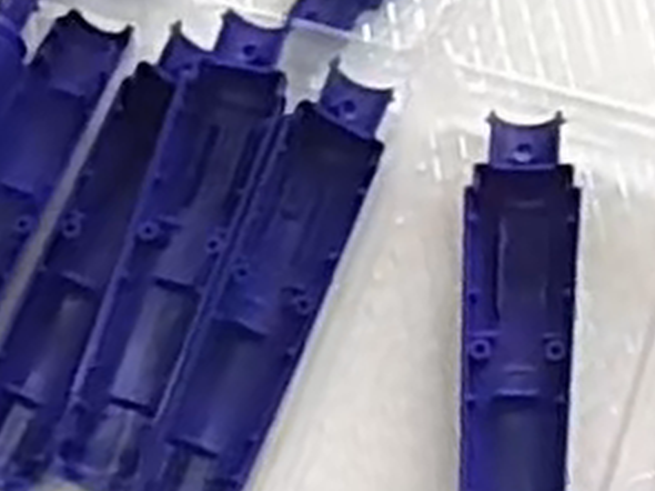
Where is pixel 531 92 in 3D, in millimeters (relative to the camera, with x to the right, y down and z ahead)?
(74, -55, 535)

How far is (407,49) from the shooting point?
54.4 cm

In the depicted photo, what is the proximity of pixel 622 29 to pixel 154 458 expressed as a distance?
0.223m

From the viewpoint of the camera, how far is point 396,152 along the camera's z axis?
53.4 centimetres

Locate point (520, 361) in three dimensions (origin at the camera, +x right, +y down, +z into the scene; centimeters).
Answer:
(6.3, 3.8, 48.7)

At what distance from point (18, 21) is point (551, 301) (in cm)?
22.0

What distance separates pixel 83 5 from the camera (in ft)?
1.858

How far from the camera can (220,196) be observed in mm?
526

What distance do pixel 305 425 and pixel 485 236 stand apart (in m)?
0.086

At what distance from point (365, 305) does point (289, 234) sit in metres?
0.035

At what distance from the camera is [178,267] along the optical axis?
0.517 meters

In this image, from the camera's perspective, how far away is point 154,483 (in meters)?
0.484

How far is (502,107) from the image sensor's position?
1.754ft

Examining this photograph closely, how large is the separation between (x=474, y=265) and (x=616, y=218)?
2.12 inches

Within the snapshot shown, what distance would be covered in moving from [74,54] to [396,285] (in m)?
0.150

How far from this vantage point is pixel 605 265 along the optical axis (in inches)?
19.86

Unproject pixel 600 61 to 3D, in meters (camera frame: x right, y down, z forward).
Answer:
(0.099, -0.066, 0.534)

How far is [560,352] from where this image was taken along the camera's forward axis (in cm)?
48.3
